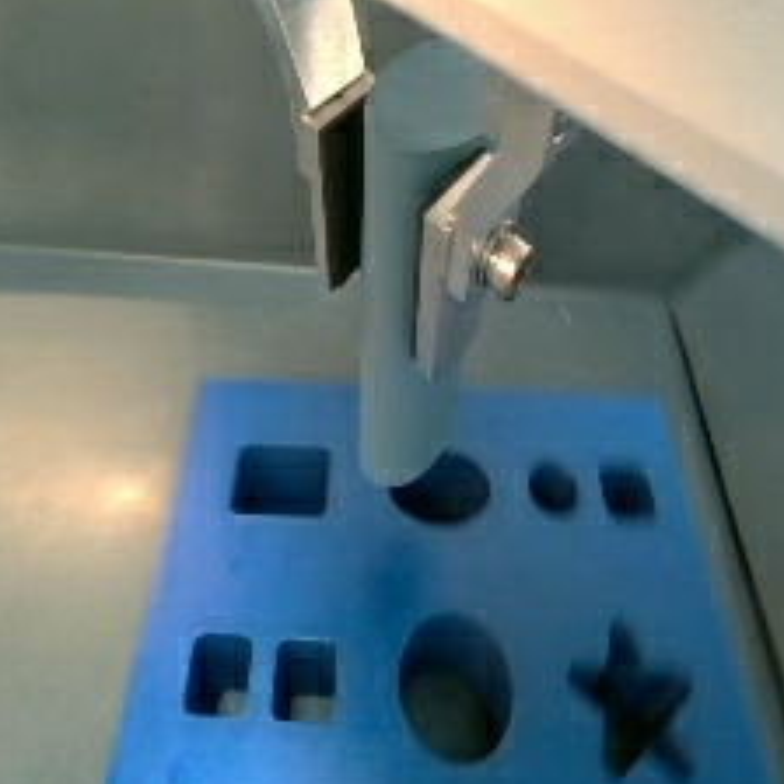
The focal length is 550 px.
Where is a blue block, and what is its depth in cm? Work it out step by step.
Pixel: (292, 607)
Edge pixels: (145, 621), (719, 621)
Size in pixels = 719 - 145 = 574 px
Real size: about 22.7 cm
Depth = focal length * real size / size in pixels = 550 * 22.7 / 574 = 21.8 cm
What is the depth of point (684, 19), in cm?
6.3
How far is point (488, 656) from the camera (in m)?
0.22
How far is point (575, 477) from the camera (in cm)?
24.7
